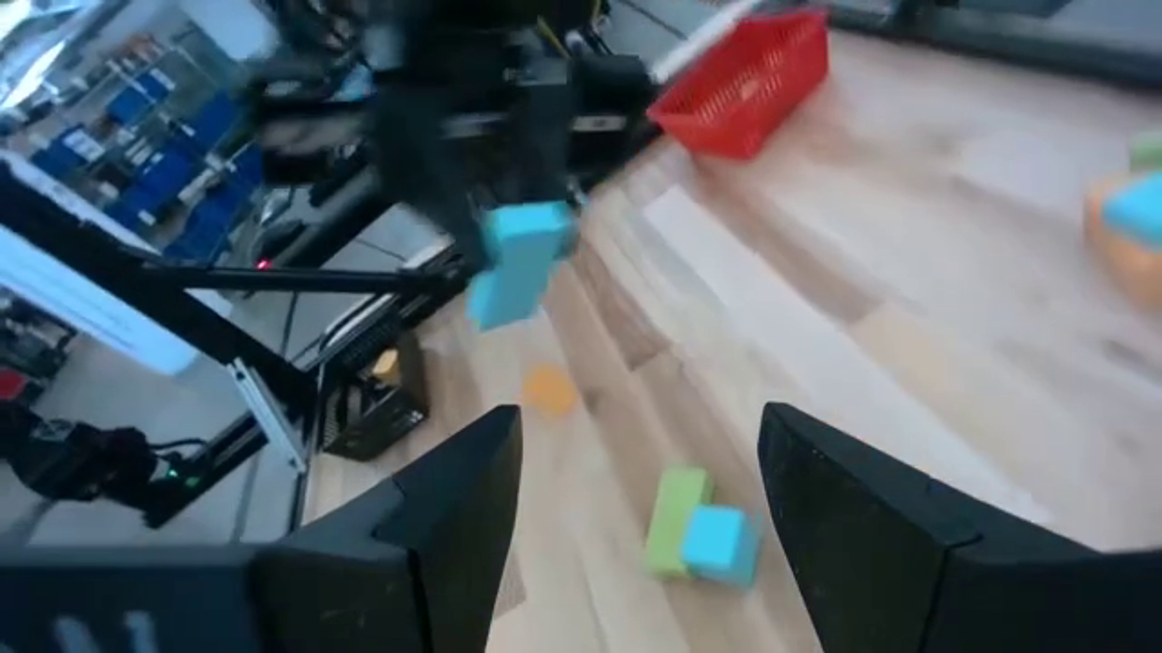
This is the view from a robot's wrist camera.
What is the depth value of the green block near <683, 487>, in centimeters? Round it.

35

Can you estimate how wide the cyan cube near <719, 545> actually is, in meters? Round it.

0.04

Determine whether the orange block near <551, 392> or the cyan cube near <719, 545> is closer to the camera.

cyan cube

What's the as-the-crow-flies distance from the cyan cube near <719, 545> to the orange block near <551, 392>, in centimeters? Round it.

22

